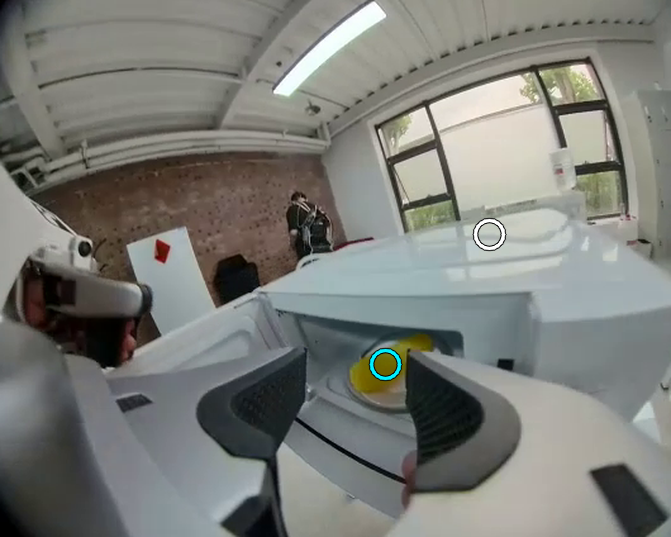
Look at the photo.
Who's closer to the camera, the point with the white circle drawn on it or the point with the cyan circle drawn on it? point with the white circle drawn on it
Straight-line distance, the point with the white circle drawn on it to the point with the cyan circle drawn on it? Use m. 0.24
